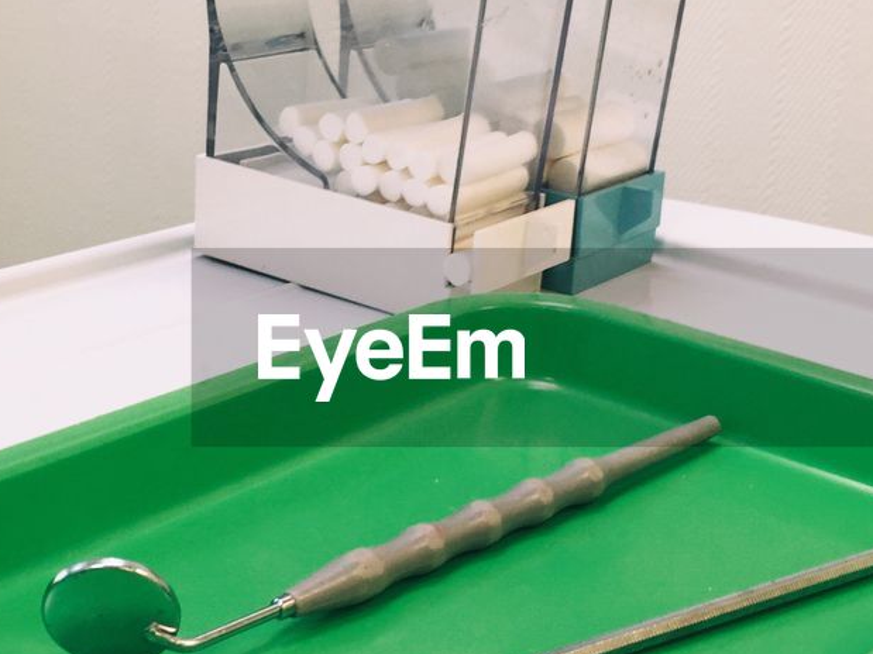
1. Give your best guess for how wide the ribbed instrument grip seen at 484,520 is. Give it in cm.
0.9 cm.
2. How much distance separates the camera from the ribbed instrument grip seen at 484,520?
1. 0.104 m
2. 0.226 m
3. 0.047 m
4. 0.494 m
4
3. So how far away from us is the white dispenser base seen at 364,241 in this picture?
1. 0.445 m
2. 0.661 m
2
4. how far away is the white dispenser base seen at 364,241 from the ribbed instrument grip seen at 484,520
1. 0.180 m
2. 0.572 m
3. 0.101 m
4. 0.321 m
1
